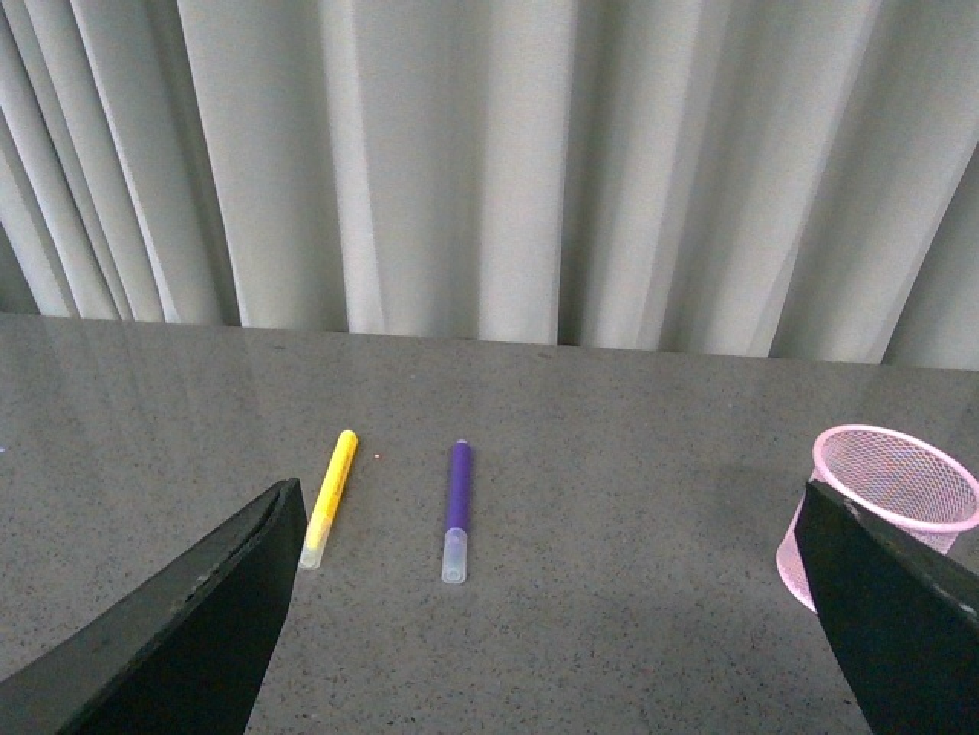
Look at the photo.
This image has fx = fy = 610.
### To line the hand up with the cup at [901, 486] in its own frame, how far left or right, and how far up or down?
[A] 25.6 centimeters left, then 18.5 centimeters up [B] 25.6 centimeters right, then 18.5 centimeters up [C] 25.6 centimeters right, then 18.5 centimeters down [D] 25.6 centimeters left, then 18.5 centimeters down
C

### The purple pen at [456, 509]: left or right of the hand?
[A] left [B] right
A

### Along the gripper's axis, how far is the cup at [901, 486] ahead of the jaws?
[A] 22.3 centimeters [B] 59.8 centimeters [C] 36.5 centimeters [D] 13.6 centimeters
A

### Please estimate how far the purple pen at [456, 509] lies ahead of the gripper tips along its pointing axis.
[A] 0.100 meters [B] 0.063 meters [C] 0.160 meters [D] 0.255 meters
D

